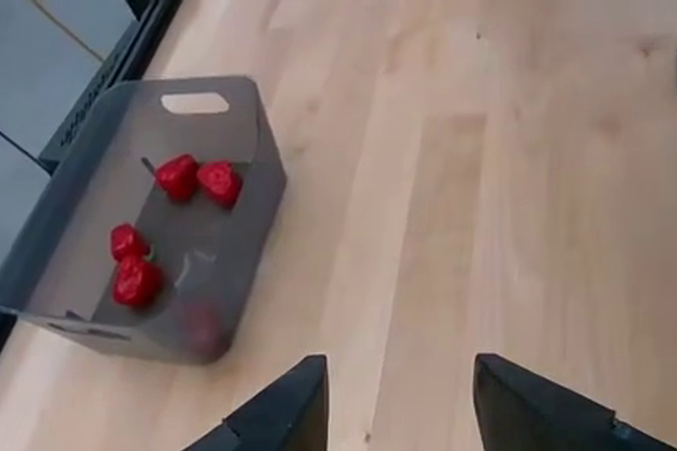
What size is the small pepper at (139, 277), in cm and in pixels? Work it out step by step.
Real size ≈ 3.7 cm
Edges: (133, 308), (143, 257)
Size in pixels = √((143 - 133)² + (308 - 257)²) = 52 px
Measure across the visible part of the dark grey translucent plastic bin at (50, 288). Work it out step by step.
Real size ≈ 15.3 cm
Edges: (57, 171), (263, 249)
Size in pixels = √((263 - 57)² + (249 - 171)²) = 220 px
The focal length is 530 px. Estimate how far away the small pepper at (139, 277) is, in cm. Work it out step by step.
Depth = focal length · real size / size in pixels = 530 · 3.7 / 52 = 37.7 cm
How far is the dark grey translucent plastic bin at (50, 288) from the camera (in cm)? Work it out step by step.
Depth = focal length · real size / size in pixels = 530 · 15.3 / 220 = 36.9 cm
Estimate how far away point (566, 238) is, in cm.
33.6
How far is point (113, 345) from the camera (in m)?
0.34
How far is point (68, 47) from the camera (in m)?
2.30
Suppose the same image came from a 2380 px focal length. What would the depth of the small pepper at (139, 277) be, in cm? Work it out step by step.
Depth = focal length · real size / size in pixels = 2380 · 3.7 / 52 = 169.3 cm
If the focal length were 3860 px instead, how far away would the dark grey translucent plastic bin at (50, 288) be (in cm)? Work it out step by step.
Depth = focal length · real size / size in pixels = 3860 · 15.3 / 220 = 268.4 cm
